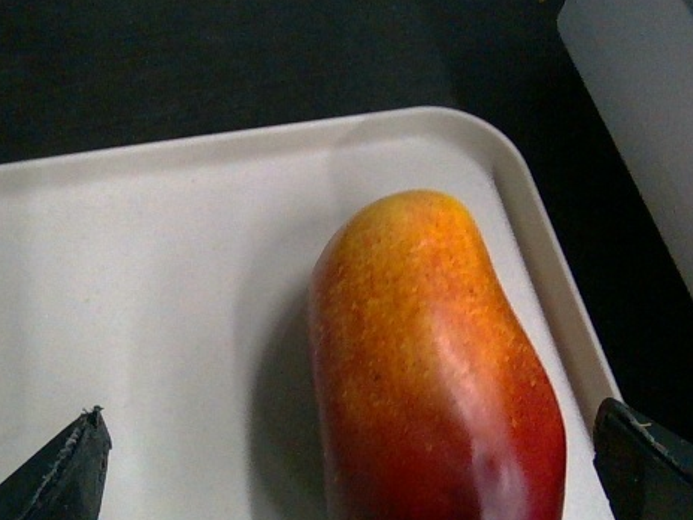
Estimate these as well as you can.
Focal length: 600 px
Approach-axis distance from fingertips to the dark red mango at 438,419, please.
=> 0.024 m
Where is the dark red mango at 438,419 left-right relative to the gripper fingers, and how far?
=> 0.023 m to the right
